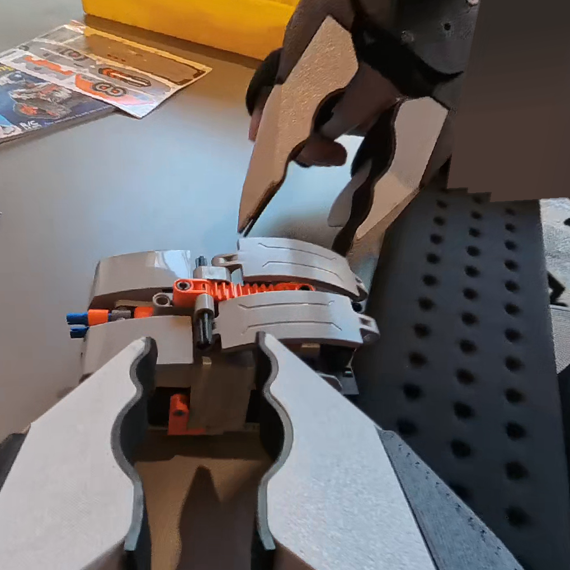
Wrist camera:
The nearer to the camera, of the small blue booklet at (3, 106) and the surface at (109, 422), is the surface at (109, 422).
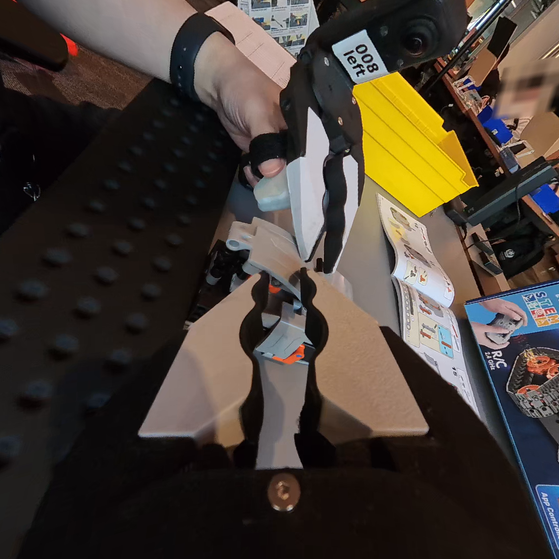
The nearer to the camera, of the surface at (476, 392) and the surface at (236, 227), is the surface at (236, 227).
